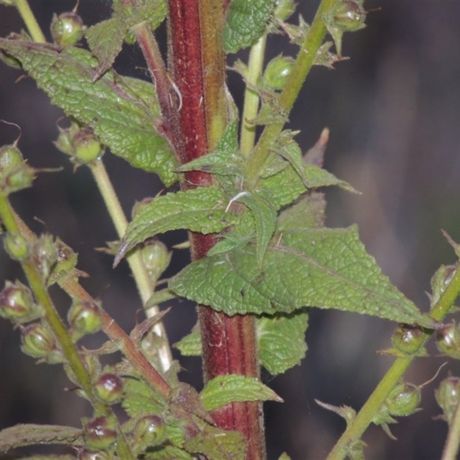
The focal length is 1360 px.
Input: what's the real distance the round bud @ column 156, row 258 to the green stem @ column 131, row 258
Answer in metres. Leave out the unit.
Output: 0.01
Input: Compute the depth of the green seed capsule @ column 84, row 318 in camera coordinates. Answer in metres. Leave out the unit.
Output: 0.25
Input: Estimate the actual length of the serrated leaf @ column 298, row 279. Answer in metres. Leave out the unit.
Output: 0.05
